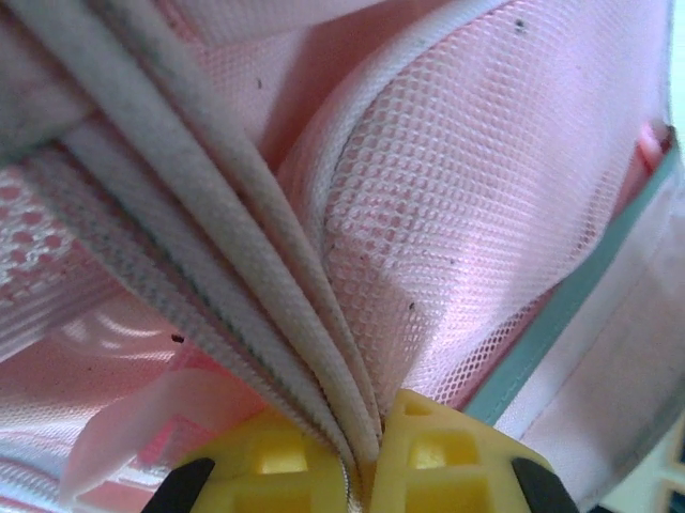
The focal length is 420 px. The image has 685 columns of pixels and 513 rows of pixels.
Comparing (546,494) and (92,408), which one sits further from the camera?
(92,408)

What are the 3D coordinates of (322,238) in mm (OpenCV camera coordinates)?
(-3, -4, 74)

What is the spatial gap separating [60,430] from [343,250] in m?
0.078

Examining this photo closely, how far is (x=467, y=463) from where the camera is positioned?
66 mm

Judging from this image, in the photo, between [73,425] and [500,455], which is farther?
[73,425]

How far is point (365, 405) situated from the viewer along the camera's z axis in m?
0.077

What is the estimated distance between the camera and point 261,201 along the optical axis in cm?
6.3

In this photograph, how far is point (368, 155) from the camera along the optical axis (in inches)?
2.95

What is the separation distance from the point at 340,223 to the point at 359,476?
0.043 meters

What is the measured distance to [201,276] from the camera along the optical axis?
0.059 metres

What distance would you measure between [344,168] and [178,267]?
1.30 inches

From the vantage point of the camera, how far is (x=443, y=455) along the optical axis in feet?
0.233

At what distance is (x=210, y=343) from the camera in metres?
0.061

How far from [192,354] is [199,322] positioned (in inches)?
0.86

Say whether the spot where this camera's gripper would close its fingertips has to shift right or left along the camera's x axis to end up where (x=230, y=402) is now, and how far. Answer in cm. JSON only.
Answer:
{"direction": "left", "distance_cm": 2.2}

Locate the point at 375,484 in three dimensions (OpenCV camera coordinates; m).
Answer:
(0.005, 0.032, 0.059)

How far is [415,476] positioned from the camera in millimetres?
60

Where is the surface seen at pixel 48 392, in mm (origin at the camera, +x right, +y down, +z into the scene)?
(-63, 29, 91)

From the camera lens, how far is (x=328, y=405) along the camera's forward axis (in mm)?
71

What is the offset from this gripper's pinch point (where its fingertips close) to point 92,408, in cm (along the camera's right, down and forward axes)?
(-5.7, 0.0, 0.1)

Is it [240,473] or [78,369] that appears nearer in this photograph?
[240,473]

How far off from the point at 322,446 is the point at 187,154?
0.164 ft

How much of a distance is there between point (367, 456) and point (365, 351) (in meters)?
0.018

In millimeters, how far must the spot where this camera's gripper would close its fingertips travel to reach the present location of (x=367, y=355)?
22
